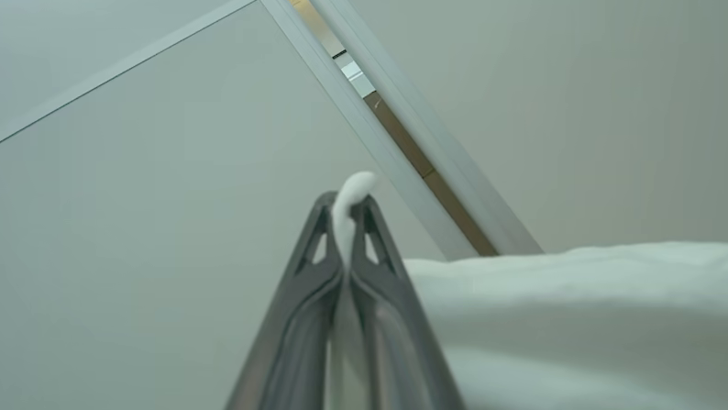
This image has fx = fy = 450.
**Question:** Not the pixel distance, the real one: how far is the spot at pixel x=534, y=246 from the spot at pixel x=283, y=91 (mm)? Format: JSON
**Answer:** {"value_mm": 331}

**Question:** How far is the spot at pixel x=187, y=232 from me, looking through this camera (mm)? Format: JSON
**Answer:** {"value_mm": 488}

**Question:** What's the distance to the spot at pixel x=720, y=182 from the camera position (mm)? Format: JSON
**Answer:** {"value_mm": 495}

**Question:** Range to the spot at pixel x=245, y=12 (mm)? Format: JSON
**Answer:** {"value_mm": 520}

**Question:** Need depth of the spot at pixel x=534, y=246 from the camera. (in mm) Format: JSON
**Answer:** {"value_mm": 477}

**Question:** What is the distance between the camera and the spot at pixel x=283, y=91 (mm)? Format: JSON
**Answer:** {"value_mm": 530}

